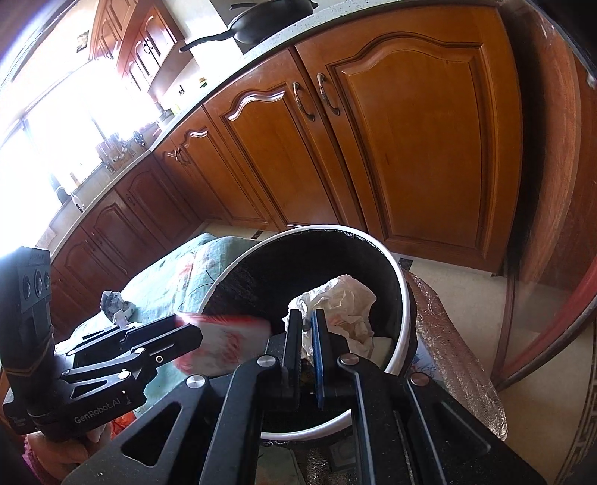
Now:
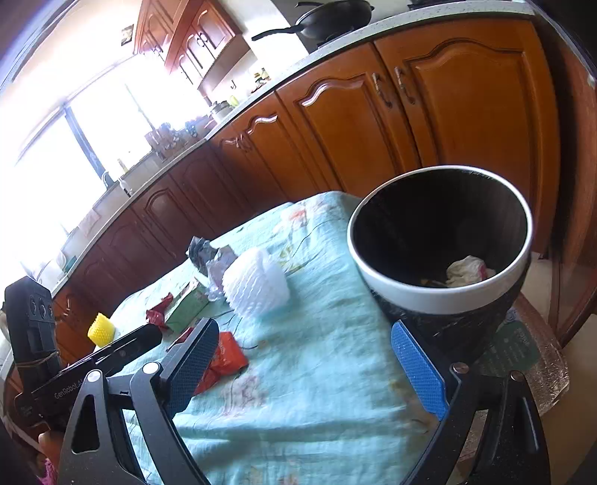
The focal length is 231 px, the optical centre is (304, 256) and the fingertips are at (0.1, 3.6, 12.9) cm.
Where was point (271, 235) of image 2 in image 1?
[164, 291]
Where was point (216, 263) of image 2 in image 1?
[121, 313]
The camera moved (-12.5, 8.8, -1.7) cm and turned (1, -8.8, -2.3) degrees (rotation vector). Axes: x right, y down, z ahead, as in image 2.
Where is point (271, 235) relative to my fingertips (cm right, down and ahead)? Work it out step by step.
In image 1: (164, 291)
Lens distortion: too large to triangulate
Depth ≈ 37.3 cm
Right of the camera = (x − centre x) × depth / focal length = (271 − 304) × 37.3 / 231 = -5.3 cm
Down from the camera = (y − centre y) × depth / focal length = (235 − 256) × 37.3 / 231 = -3.4 cm
Offset = (right, down, depth) − fingertips = (-5.3, -3.4, 37.3) − (0.1, 3.6, 12.9) = (-5.4, -7.0, 24.4) cm
Is that point where the fingertips would close? no
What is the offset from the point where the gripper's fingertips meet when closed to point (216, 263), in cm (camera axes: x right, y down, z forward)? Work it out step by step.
In image 1: (121, 313)
Lens distortion: too large to triangulate
Depth ≈ 28.2 cm
Right of the camera ≈ -11.2 cm
Down from the camera ≈ 0.9 cm
Offset = (right, down, depth) − fingertips = (-11.2, 0.9, 28.2) − (0.1, 3.6, 12.9) = (-11.3, -2.7, 15.3) cm
Is that point where the fingertips would close? no
